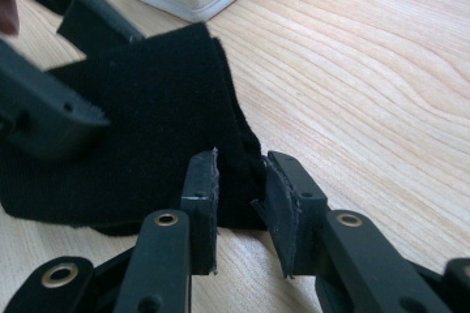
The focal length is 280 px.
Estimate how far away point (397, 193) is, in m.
0.11
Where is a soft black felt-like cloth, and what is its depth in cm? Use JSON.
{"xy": [157, 81], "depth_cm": 10.5}
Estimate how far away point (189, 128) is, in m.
0.10
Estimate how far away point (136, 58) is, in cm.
10.4
